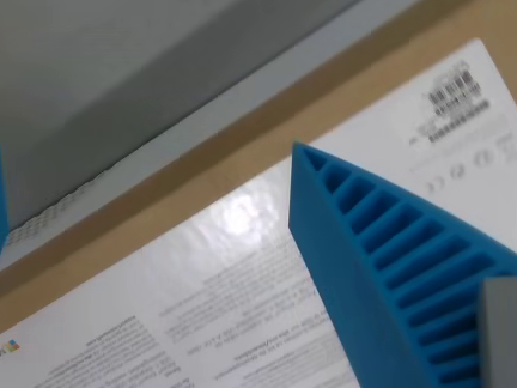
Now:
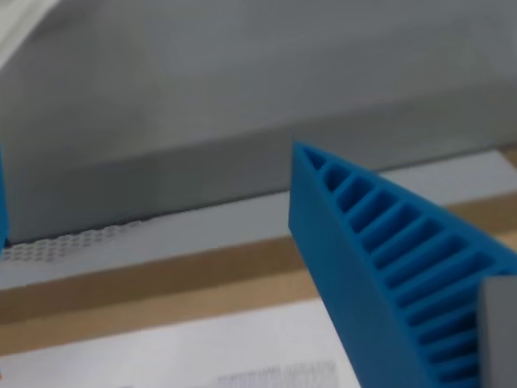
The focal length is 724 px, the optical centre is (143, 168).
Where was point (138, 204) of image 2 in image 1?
[98, 156]
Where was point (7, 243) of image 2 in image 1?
[5, 233]
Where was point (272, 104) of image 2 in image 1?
[171, 18]
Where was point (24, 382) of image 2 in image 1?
[41, 343]
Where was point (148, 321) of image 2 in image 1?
[119, 251]
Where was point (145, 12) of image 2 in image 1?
out of view
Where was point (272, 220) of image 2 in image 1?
[210, 122]
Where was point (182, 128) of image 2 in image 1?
[103, 72]
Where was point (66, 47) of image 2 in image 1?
out of view
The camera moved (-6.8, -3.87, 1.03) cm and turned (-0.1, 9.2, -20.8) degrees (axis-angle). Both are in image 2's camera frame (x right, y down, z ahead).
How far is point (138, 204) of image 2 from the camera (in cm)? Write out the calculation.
Match in image 1: (98, 156)
Lens distortion: small
Without the rotation = (98, 156) rotated by (0.1, -9.2, 20.8) degrees = (-11, 118)
Shift in x = -11 - 138 = -149 px
Pixels from centre = -11 - 143 = -154 px
Depth = (focal length · move right - pixels from centre · move ahead) / shift = (724 · (-6.8) - (-154) · 1.03) / (-149) = (-4923.2 - (-158.62)) / (-149) = -4764.58 / (-149) = 32.0 cm
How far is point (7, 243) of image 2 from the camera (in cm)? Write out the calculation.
Match in image 1: (5, 233)
Lens distortion: small
Without the rotation = (5, 233) rotated by (0.1, -9.2, 20.8) degrees = (-133, 157)
Shift in x = -133 - 7 = -140 px
Pixels from centre = -133 - 143 = -276 px
Depth = (focal length · move right - pixels from centre · move ahead) / shift = (724 · (-6.8) - (-276) · 1.03) / (-140) = (-4923.2 - (-284.28)) / (-140) = -4638.92 / (-140) = 33.1 cm
